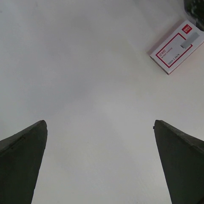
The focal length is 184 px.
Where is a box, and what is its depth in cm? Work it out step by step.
Location: (177, 46)
Edge pixels: (158, 65), (197, 28)
Size in pixels = sqrt((197 - 158)^2 + (65 - 28)^2) = 54 px
Actual size: about 7.0 cm
Depth = focal length * actual size / size in pixels = 184 * 7.0 / 54 = 23.9 cm
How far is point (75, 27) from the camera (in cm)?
29.4
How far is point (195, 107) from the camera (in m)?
0.261
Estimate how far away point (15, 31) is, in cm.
31.9
